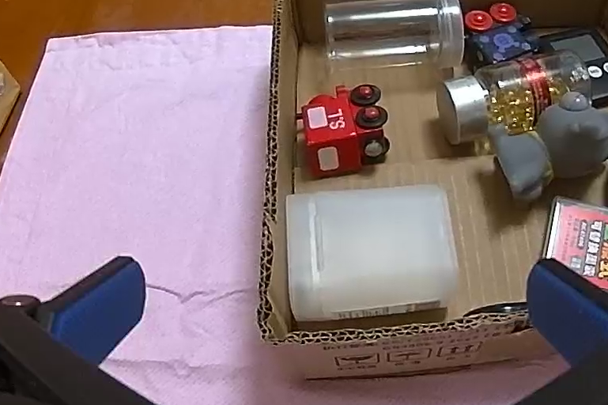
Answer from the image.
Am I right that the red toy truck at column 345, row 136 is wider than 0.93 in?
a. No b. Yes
b.
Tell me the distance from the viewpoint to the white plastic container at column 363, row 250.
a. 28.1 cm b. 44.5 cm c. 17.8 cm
a.
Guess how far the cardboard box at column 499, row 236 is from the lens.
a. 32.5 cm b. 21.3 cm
a.
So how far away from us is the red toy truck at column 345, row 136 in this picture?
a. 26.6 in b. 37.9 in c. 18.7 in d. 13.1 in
d.
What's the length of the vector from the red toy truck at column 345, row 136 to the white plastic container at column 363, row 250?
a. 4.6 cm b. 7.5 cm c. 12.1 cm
b.
